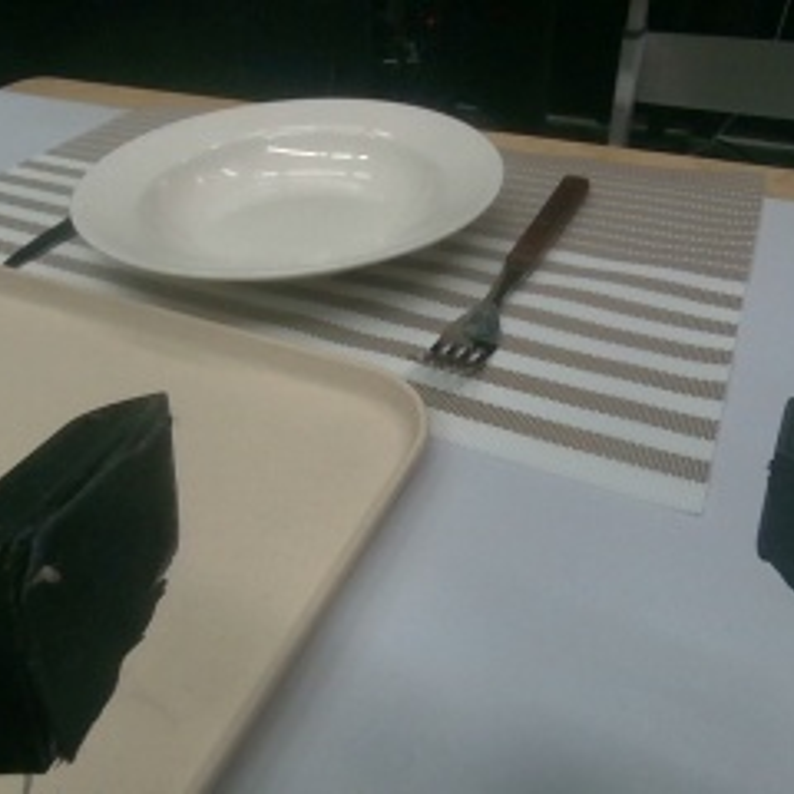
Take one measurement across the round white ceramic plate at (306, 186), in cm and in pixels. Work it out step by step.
Physical size ≈ 20.7 cm
Opposite edges: (70, 211), (502, 168)
Size in the image = √((502 - 70)² + (211 - 168)²) = 434 px
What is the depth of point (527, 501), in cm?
23.3
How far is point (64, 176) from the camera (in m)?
0.455
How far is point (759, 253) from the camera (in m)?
0.349
